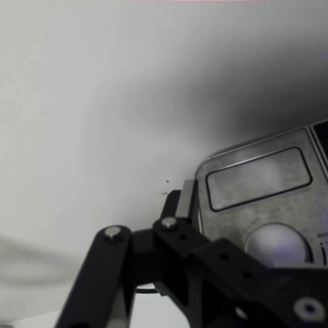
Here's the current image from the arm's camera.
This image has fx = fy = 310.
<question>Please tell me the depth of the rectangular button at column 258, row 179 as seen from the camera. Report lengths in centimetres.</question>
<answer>Roughly 18.3 centimetres.</answer>
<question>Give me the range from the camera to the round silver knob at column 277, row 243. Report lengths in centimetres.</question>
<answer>Roughly 14.9 centimetres from the viewpoint.</answer>
